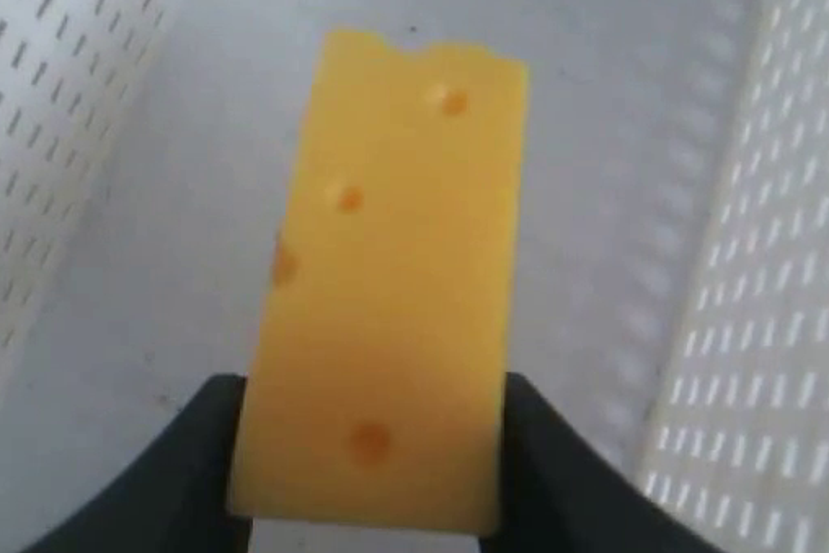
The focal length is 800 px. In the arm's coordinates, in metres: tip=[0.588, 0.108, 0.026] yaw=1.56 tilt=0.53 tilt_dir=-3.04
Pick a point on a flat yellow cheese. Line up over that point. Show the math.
Flat yellow cheese: pixel (395, 227)
Going straight down, the gripper lands at: (370, 436)
Error right in the picture ≈ 0.004 m
Error up in the picture ≈ 0.029 m
Picture right, in the arm's axes = (cos(yaw), sin(yaw)) = (cos(1.56), sin(1.56)) = (0.011, 1.000)
Picture up, in the arm's axes = (-sin(yaw), cos(yaw)) = (-1.000, 0.011)
Move = error right · picture right + error up · picture up = 0.004 · (0.011, 1.000) + 0.029 · (-1.000, 0.011) = (-0.029, 0.004) m
Goal = tip + move = (0.588, 0.108) + (-0.029, 0.004) = (0.559, 0.112) m
Length of the move = √((-0.029)² + 0.004²) = 0.029 m
Lined up before the move (within 0.02 m)? 0.029 ≥ 0.02, so no
